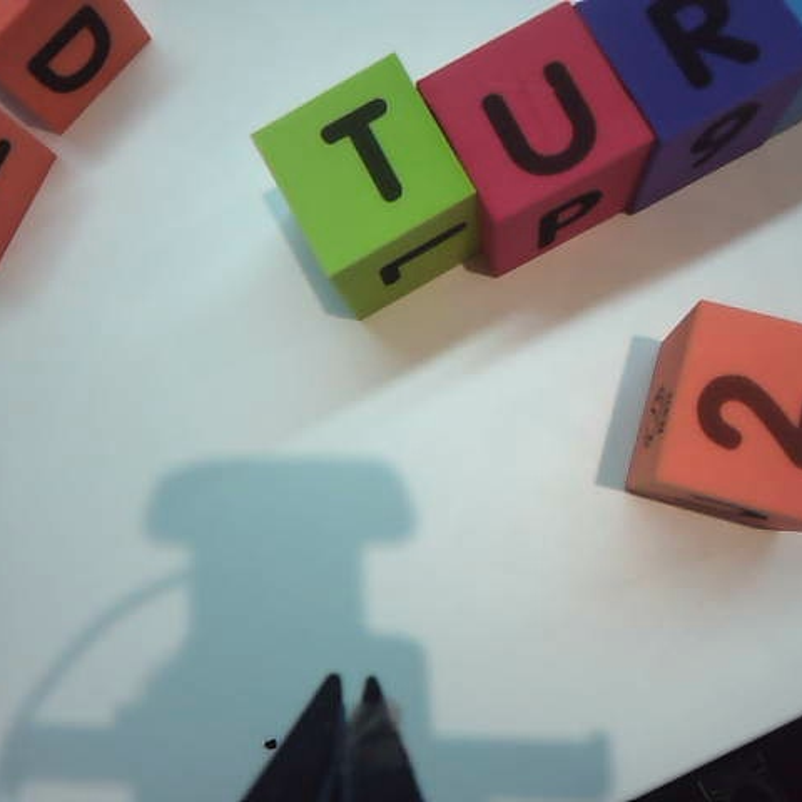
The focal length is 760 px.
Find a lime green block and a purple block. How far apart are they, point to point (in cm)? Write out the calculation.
Lime green block: at (373, 182), depth ≈ 21.8 cm
Purple block: at (712, 71), depth ≈ 21.2 cm
Gap across the image ≈ 9.9 cm
Depth gap = 21.8 - 21.2 = 0.6 cm
Straight-line distance = √(gap across the image² + depth gap²) = √(9.9² + 0.6²) = 9.9 cm
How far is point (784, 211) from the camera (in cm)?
25.5
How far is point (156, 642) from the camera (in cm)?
25.6
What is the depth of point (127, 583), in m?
0.26
